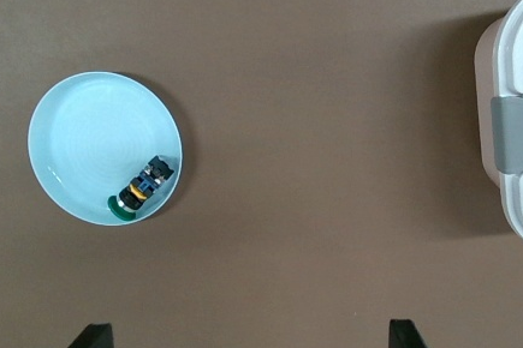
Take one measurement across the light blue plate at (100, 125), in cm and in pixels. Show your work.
Actual size ≈ 18.7 cm
Edges: (48, 91), (161, 204)
Apparent size = √((161 − 48)² + (204 − 91)²) = 160 px
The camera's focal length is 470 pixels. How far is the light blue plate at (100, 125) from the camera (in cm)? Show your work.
Distance = focal length × actual size / apparent size = 470 × 18.7 / 160 = 54.9 cm
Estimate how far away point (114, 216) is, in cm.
57.2
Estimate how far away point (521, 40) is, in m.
0.363
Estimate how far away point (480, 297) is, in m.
0.579
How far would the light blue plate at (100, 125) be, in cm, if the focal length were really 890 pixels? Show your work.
Distance = focal length × actual size / apparent size = 890 × 18.7 / 160 = 104.0 cm
